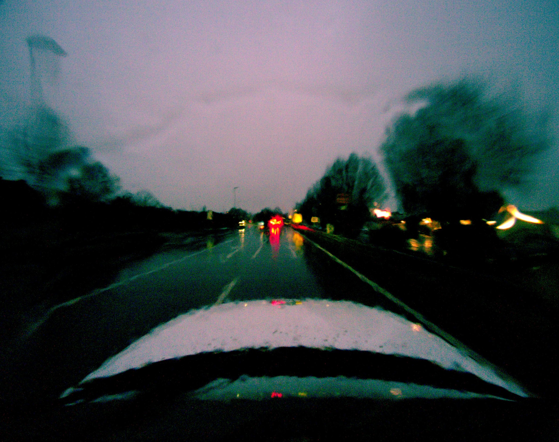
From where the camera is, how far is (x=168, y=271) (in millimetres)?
6593

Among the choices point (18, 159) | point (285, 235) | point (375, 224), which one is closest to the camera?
point (18, 159)

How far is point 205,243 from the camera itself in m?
35.3

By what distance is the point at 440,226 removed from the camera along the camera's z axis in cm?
808

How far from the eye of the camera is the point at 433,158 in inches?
312

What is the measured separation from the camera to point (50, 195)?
34.5ft

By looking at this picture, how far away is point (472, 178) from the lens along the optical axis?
7.48 metres

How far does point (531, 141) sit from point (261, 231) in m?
29.4

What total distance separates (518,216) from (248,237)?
146ft

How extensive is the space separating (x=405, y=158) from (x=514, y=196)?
139 inches

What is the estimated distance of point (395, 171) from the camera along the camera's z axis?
7899 mm

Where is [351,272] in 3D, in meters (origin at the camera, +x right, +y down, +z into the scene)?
(2.07, 1.57, 6.36)

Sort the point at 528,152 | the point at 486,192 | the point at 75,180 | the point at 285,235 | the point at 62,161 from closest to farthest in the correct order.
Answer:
the point at 528,152 < the point at 486,192 < the point at 62,161 < the point at 75,180 < the point at 285,235

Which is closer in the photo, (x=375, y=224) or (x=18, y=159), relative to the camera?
(x=18, y=159)

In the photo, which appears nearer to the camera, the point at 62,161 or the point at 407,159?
the point at 407,159

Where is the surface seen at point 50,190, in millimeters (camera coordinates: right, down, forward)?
(-11760, -1460, 10565)

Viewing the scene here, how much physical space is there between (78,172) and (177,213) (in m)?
21.5

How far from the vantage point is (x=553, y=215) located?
30.5 metres

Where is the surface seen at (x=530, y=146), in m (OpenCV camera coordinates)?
(7.66, -2.23, 6.49)

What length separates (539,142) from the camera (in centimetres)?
640

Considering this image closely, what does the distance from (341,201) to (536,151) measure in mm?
7281

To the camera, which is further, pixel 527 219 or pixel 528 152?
pixel 527 219

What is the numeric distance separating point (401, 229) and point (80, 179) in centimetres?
2441
